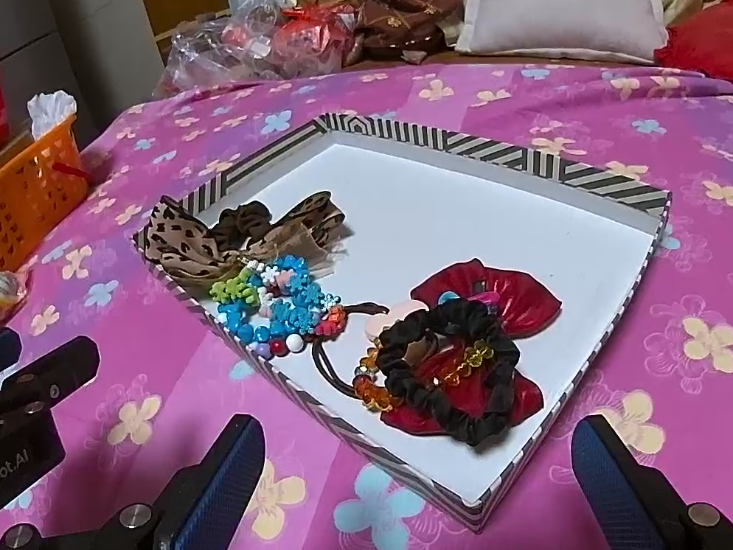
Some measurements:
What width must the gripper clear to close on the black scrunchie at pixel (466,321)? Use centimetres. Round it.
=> 5
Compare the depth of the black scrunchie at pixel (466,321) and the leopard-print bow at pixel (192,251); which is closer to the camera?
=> black scrunchie
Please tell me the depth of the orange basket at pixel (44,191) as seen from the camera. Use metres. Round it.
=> 0.44
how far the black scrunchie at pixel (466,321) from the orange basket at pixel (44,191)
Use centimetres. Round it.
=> 58
